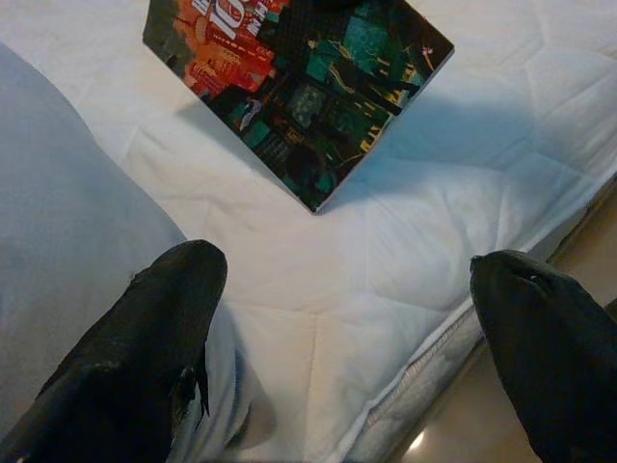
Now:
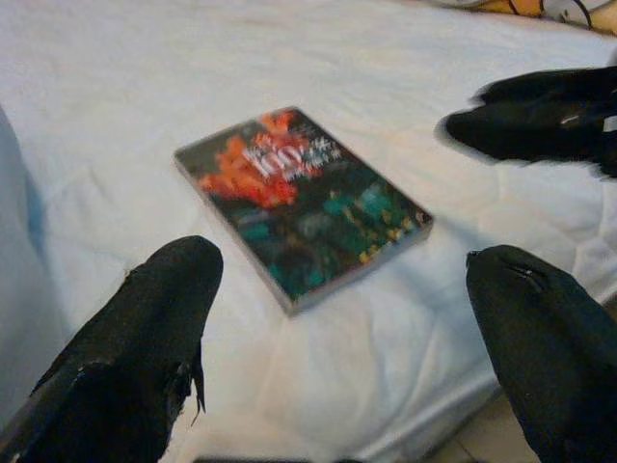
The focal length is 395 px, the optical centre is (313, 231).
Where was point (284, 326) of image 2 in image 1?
[369, 217]
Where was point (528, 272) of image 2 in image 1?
on the gripper
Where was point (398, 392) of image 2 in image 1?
[483, 250]
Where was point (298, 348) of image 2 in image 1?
[386, 233]
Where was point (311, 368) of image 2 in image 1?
[403, 247]
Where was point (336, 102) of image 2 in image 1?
out of view
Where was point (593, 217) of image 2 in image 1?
out of view
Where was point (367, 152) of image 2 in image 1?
hidden
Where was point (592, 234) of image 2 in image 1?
out of view
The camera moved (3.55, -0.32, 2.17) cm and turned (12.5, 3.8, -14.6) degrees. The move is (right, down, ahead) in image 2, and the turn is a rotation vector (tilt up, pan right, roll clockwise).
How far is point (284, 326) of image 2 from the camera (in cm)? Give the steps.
Match in image 1: (369, 217)
Lens distortion: small
Without the rotation = (369, 217) rotated by (-12.5, -3.8, 14.6) degrees = (334, 314)
Disparity in x = 334 - 284 = 50 px
Pixels from centre = 334 - 313 = 21 px
Depth = (focal length * move right - pixels from centre * move ahead) / disparity = (395 * 3.55 - 21 * 2.17) / 50 = (1402.25 - 45.57) / 50 = 1356.68 / 50 = 27.1 cm
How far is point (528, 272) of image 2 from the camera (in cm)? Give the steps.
Match in image 1: it moves with the camera, so can't triangulate
Depth: about 8.2 cm
